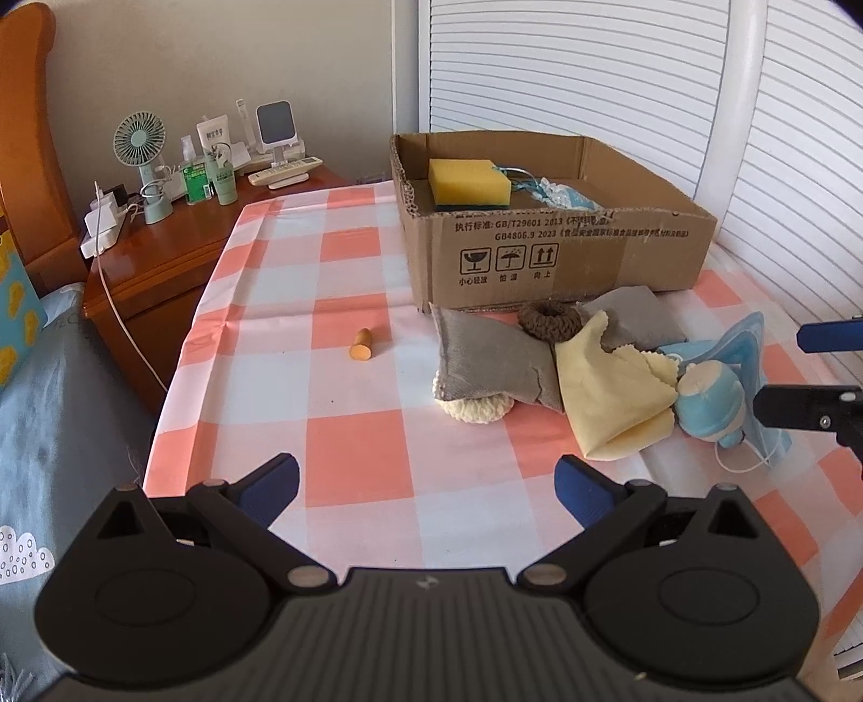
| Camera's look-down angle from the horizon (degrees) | 45 |
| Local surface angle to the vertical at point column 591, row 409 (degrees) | 71 |
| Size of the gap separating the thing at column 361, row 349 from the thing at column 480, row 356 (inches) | 1.6 |
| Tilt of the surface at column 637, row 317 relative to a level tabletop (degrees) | 12 |
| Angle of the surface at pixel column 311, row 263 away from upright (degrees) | 90 |
